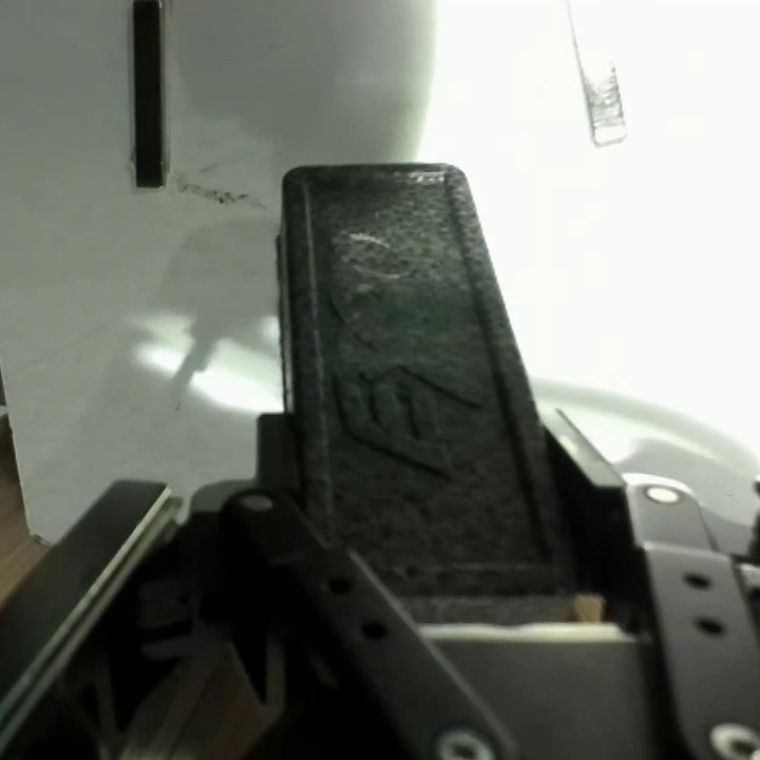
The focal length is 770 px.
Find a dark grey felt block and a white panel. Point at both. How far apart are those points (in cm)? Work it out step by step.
Dark grey felt block: pixel (409, 307), depth: about 17.2 cm
White panel: pixel (92, 318), depth: about 28.2 cm
Offset in the image plane: about 9.7 cm
Depth offset = 28.2 - 17.2 = 11.0 cm
Straight-line distance = sqrt(offset in the image plane^2 + depth offset^2) = sqrt(9.7^2 + 11.0^2) = 14.7 cm
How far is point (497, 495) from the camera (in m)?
0.143
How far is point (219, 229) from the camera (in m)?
0.263
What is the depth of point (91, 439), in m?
0.292
